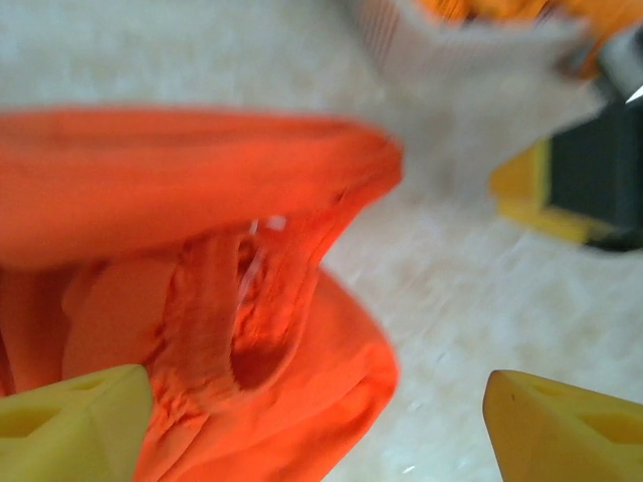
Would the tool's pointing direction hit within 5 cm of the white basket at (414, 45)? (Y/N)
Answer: N
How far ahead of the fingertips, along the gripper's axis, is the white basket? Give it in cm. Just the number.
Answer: 34.9
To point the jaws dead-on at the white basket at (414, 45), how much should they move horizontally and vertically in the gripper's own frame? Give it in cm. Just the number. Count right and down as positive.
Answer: [9.1, -7.8]
